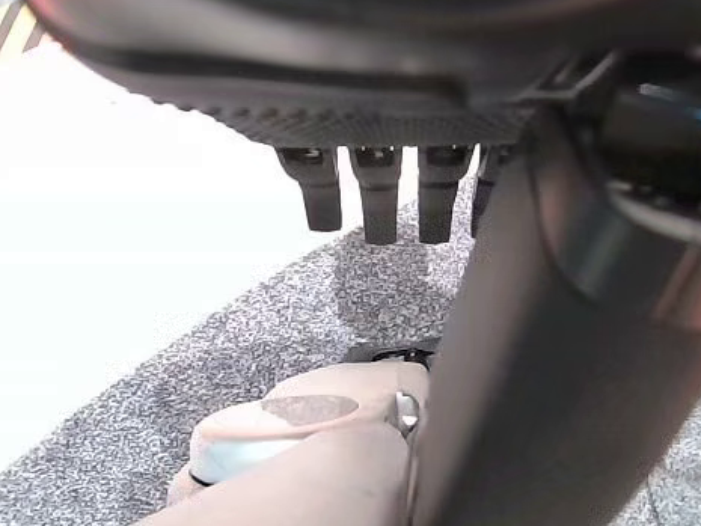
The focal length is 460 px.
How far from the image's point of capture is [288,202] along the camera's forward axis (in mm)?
523

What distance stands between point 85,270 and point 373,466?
485 millimetres

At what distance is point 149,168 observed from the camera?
1.771 feet

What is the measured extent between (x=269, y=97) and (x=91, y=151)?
564mm

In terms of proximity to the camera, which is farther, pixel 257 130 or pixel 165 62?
pixel 257 130

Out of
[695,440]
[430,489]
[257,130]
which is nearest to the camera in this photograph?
[430,489]

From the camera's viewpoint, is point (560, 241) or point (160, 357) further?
point (160, 357)

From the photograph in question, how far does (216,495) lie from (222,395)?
1.326ft

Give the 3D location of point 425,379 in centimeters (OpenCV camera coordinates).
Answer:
(5.3, 8.1, 31.2)

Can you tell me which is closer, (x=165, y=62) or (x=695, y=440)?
(x=165, y=62)

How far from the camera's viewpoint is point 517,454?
0.168ft

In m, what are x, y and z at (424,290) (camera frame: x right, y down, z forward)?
(0.082, 0.030, 0.493)

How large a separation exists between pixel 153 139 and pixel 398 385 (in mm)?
424

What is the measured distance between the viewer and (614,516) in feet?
0.19

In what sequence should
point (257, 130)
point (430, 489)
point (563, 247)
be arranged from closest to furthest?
point (563, 247) → point (430, 489) → point (257, 130)

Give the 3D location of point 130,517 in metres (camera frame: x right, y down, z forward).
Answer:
(-0.206, 0.242, 0.471)

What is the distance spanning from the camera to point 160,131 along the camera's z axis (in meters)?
0.55

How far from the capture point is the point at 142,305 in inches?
20.07

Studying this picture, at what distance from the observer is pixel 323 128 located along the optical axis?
78 mm

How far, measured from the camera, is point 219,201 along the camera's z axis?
52.8 centimetres

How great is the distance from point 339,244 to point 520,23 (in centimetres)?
46.3

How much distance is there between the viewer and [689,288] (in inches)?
1.41

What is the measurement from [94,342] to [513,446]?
534 mm
